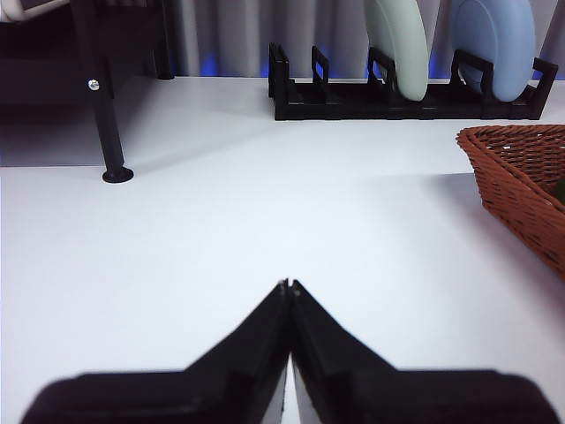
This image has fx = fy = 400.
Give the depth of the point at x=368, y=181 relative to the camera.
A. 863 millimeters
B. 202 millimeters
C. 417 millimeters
C
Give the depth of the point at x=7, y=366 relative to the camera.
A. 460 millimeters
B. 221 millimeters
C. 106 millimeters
B
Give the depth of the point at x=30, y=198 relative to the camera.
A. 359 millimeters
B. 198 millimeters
A
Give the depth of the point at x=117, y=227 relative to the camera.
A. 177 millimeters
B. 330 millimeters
B
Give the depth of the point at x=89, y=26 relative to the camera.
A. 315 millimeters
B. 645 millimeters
A
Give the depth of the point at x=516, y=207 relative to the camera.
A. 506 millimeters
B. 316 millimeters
B
